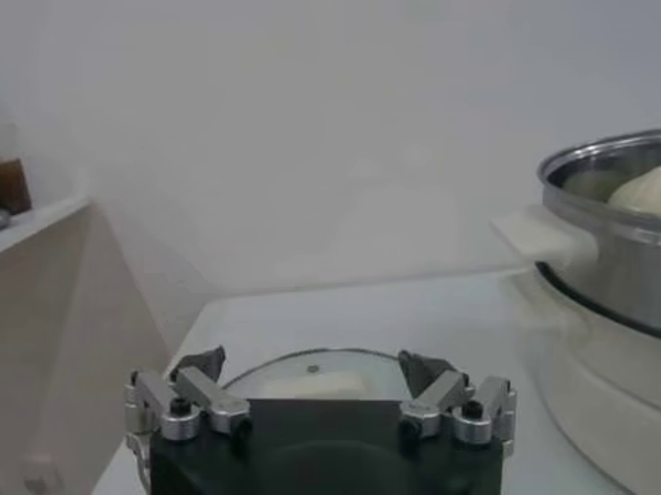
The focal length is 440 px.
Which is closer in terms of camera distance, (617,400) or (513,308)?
(617,400)

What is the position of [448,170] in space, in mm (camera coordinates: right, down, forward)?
(169, -111, 654)

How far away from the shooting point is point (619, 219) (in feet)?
0.889

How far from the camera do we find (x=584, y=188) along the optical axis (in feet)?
1.397

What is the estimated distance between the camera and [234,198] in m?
0.692

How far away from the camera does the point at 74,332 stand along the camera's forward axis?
81.1 centimetres

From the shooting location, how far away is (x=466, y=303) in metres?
0.616

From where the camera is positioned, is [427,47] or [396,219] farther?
[396,219]

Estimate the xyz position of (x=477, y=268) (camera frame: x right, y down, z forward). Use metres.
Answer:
(0.224, 0.032, 0.700)

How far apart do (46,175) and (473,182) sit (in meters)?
0.683

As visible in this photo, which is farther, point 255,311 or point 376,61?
point 255,311

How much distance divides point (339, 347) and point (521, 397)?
210mm

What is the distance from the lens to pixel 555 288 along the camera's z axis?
33.7 centimetres

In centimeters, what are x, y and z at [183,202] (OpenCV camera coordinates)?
(-23.8, -7.3, 70.0)

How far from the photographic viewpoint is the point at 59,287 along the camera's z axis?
778 mm

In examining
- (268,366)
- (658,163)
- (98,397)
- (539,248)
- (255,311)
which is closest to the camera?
(539,248)

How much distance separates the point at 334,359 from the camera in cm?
52.7

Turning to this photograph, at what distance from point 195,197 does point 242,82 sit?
0.629 feet

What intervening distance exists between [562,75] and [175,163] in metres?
0.560

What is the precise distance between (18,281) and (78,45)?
44.8 cm

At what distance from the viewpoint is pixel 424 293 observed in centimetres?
65.3

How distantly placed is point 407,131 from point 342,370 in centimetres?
34.6

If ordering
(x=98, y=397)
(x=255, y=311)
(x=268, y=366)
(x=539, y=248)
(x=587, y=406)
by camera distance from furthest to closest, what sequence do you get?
1. (x=98, y=397)
2. (x=255, y=311)
3. (x=268, y=366)
4. (x=587, y=406)
5. (x=539, y=248)
